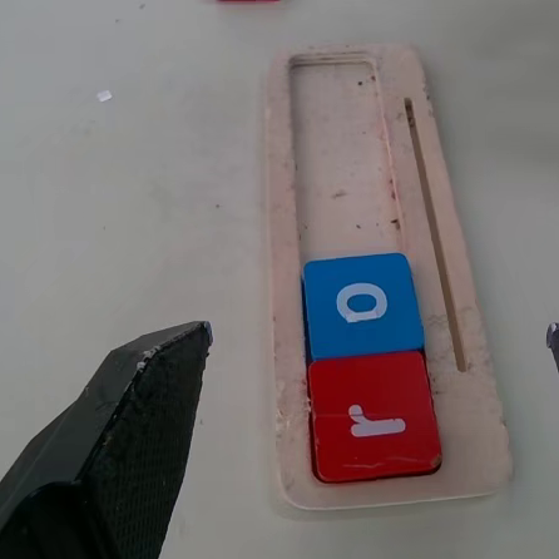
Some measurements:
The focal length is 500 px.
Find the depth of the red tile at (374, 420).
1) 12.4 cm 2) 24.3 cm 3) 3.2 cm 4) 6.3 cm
1) 12.4 cm
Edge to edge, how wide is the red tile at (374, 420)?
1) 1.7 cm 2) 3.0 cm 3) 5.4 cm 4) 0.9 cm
2) 3.0 cm
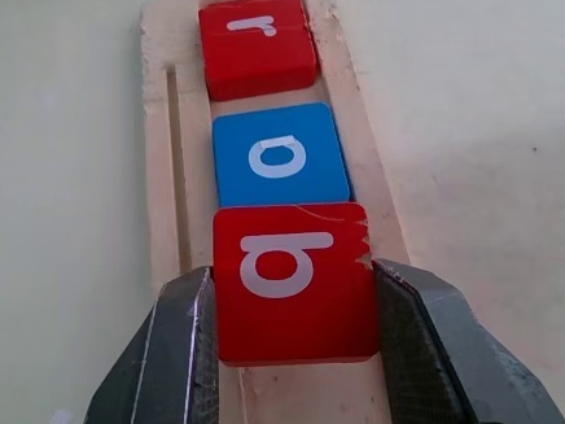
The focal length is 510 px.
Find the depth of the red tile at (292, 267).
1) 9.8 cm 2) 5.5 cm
1) 9.8 cm
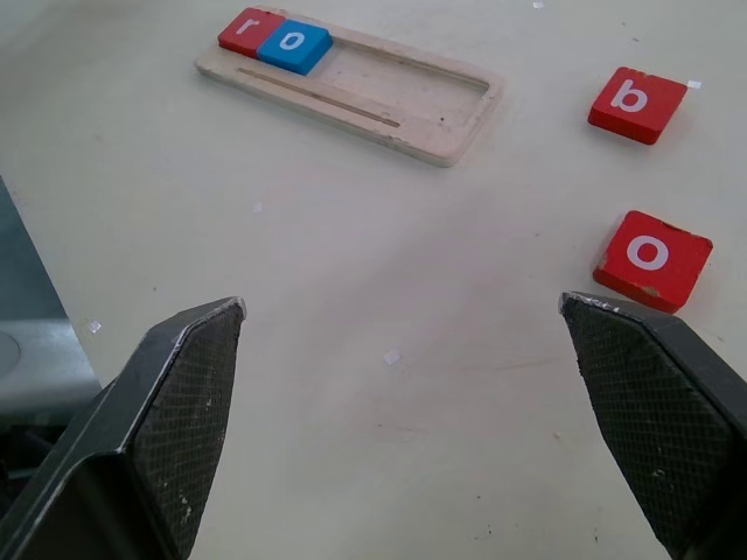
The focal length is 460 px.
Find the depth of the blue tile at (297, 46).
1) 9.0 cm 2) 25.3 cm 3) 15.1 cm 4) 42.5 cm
2) 25.3 cm
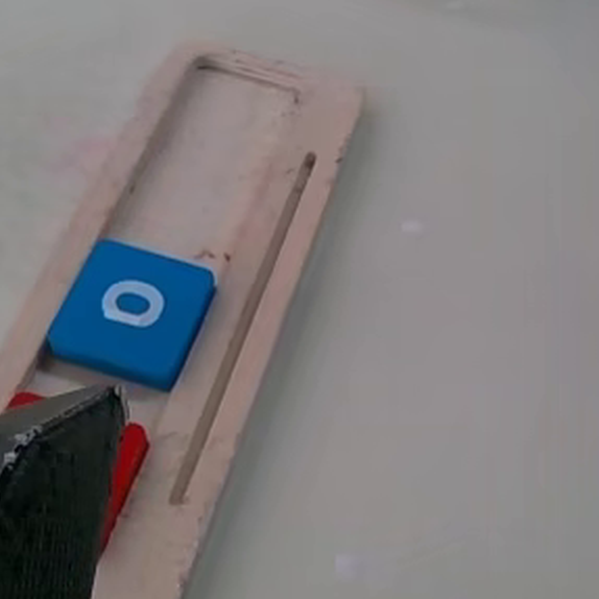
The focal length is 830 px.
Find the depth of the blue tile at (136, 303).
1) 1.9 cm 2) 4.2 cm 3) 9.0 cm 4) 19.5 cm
4) 19.5 cm
